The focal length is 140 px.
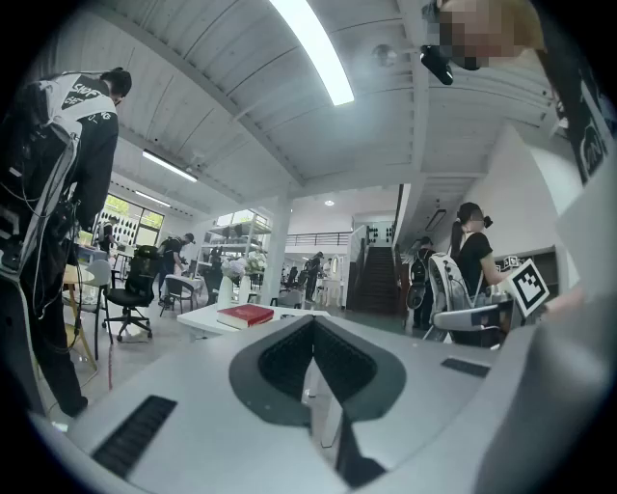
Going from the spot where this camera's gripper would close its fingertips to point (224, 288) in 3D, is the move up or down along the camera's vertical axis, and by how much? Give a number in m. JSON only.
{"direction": "down", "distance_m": 0.179}

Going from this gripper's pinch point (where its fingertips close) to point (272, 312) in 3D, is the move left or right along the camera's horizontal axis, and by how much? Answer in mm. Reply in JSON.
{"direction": "left", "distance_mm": 219}

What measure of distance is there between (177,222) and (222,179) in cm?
275.5

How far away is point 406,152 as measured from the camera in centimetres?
170.2

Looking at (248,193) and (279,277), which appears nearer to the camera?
(279,277)

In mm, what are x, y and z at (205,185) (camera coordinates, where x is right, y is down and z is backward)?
(-2587, -1490, -3003)

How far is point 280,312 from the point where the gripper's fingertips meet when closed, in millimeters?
949

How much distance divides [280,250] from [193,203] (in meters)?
3.478

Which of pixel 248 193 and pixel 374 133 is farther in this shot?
pixel 248 193

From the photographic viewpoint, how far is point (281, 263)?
265.0cm

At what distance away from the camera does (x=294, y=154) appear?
2.128 metres

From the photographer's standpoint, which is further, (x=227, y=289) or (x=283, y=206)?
(x=283, y=206)

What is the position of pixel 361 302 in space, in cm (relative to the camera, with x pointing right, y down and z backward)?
(162.7, 182.3, -435.3)

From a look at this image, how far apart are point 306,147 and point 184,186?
339.6cm

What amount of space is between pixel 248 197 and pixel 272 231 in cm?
150.6

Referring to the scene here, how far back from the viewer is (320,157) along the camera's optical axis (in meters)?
2.134

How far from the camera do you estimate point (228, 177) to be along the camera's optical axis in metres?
2.753

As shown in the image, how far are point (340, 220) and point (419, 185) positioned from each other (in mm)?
5593

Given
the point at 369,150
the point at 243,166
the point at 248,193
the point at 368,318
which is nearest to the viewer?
the point at 369,150

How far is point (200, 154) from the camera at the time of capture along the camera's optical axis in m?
1.746

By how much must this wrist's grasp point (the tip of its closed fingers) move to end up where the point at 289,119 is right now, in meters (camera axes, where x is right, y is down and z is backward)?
(-0.270, -1.665, -1.386)

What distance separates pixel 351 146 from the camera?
1825 mm

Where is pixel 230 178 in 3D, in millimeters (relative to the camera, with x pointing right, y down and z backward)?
(-1748, -1473, -2810)

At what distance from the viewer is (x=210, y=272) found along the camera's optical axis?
5.975 feet

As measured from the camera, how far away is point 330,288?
13.330ft

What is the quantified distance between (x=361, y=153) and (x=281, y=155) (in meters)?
1.250

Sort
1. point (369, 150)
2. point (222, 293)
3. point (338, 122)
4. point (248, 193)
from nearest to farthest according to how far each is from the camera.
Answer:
point (222, 293), point (338, 122), point (369, 150), point (248, 193)
